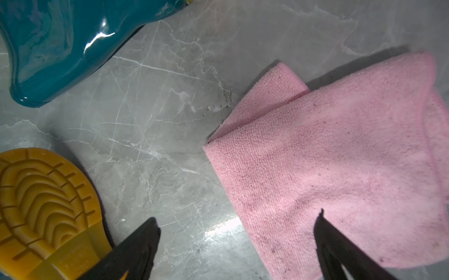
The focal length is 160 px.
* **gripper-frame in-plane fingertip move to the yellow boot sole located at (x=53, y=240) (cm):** 19 left / 8 down
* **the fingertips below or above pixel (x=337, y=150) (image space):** below
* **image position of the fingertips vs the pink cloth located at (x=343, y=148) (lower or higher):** lower
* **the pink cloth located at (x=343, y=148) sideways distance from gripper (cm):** 9 right
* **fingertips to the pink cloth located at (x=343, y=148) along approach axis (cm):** 5
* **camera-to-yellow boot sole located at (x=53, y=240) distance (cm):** 17
